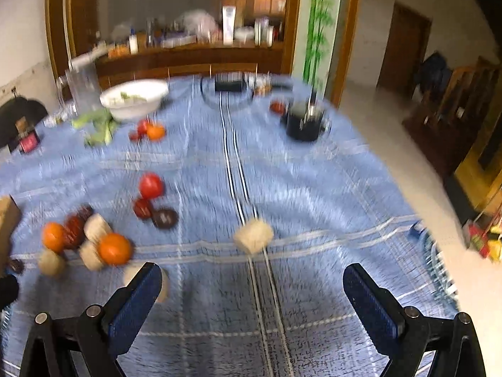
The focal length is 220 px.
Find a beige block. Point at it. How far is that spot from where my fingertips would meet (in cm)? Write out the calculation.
Where the fingertips would meet: pixel (254, 260), depth: about 12.9 cm
Beige block: pixel (254, 235), depth: about 19.6 cm
Forward = object depth - fingertip depth = 19.6 - 12.9 = 6.7 cm
Right of the fingertips: about 0.0 cm
Down from the fingertips: about -0.5 cm
Distance = sqrt(forward^2 + right^2 + down^2) = sqrt(6.7^2 + 0.0^2 + (-0.5)^2) = 6.7 cm
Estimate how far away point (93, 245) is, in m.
0.17
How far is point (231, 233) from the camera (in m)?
0.22
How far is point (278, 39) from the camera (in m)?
0.74
